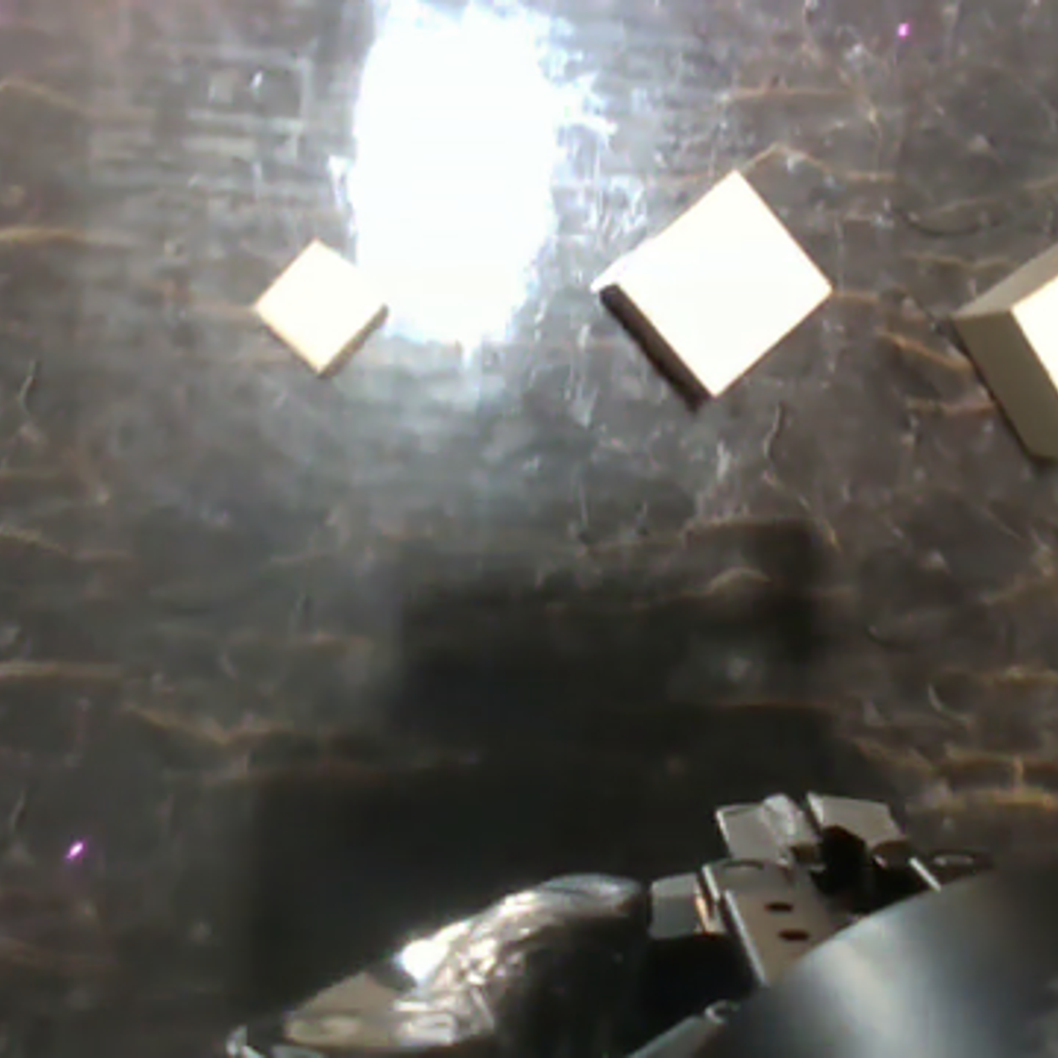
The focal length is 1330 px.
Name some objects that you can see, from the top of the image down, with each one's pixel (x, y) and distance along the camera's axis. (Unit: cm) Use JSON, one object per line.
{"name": "white cube", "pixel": [724, 283], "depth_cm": 42.0}
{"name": "white cube", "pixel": [321, 307], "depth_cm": 42.7}

